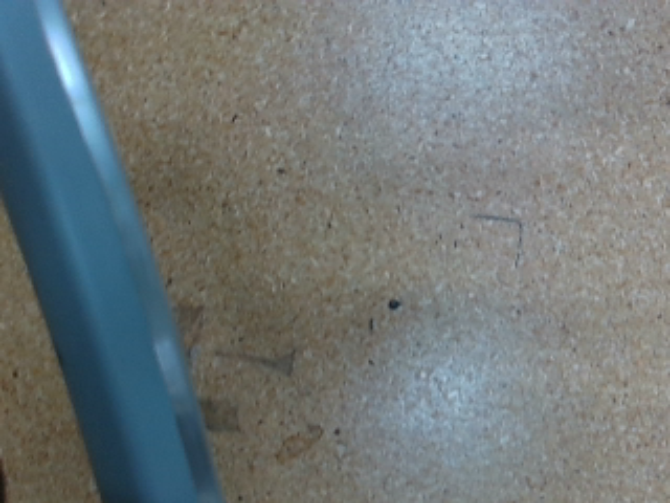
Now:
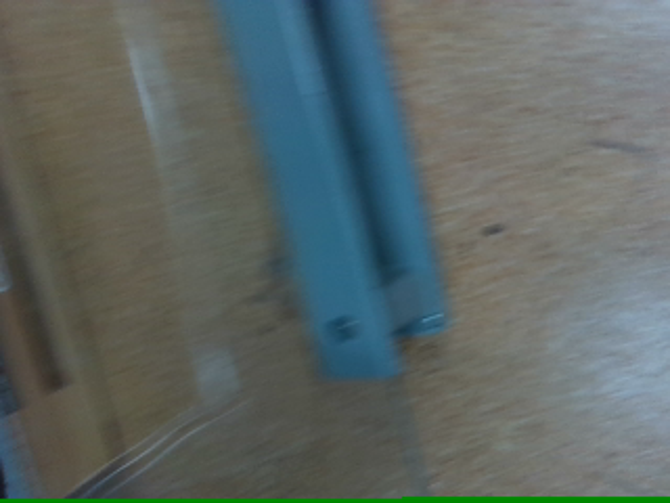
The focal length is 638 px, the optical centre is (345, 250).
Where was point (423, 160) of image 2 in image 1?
[321, 247]
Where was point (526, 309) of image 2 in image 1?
[431, 374]
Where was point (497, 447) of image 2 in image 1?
out of view
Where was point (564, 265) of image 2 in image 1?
[459, 329]
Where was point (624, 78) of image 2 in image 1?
[490, 163]
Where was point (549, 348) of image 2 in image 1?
[455, 408]
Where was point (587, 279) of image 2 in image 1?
[480, 339]
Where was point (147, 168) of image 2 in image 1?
[4, 284]
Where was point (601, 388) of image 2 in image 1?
[504, 436]
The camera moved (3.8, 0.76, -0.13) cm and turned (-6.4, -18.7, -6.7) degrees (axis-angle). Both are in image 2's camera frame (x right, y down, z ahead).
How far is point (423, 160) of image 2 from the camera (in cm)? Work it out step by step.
In image 1: (321, 247)
Lens distortion: small
Corrected for the turn = (321, 247) rotated by (6.4, 18.7, 6.7) degrees = (540, 183)
Parallax in x = 540 - 423 = 117 px
Pixels from centre = 540 - 345 = 195 px
Depth = (focal length × move right - pixels from centre × move ahead) / parallax = (638 × 3.8 - 195 × (-0.13)) / 117 = (2424.4 - (-25.35)) / 117 = 2449.75 / 117 = 20.9 cm
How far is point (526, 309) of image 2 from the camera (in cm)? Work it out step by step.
In image 1: (431, 374)
Lens distortion: small
Corrected for the turn = (431, 374) rotated by (6.4, 18.7, 6.7) degrees = (645, 332)
Parallax in x = 645 - 526 = 119 px
Pixels from centre = 645 - 345 = 300 px
Depth = (focal length × move right - pixels from centre × move ahead) / parallax = (638 × 3.8 - 300 × (-0.13)) / 119 = (2424.4 - (-39)) / 119 = 2463.4 / 119 = 20.7 cm
